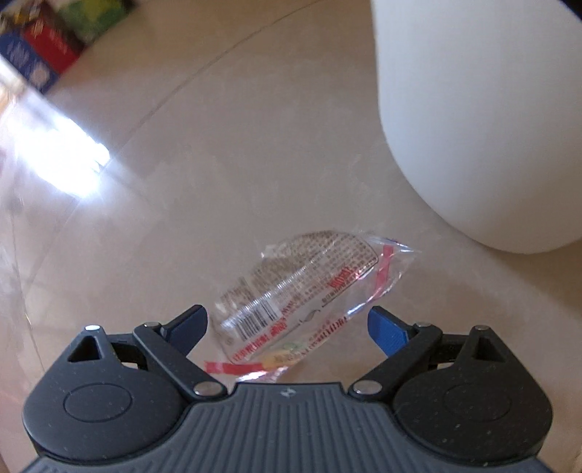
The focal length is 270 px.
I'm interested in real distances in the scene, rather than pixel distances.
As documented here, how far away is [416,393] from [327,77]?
0.960ft

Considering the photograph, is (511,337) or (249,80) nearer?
(511,337)

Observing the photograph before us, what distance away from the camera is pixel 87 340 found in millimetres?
72

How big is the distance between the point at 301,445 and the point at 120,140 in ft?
1.23

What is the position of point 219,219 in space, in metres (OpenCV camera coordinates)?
(-0.058, -0.018, 0.219)

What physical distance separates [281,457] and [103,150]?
0.40 metres

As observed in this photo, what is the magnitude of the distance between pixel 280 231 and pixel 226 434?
167mm

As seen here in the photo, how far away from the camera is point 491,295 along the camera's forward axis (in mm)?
173

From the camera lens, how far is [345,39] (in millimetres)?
274

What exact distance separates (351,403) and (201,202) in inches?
8.25

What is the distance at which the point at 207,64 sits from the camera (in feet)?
0.99

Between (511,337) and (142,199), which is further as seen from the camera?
(142,199)

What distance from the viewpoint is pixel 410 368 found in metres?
0.07

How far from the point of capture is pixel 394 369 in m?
0.07

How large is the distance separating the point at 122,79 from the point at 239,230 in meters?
0.41

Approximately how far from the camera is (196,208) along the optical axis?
0.23 metres

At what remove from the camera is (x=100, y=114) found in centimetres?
33.2

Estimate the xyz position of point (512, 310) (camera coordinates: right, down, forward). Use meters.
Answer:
(0.189, 0.059, 0.167)

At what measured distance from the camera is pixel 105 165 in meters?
0.28

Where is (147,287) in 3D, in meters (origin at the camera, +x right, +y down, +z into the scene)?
(-0.126, 0.041, 0.214)
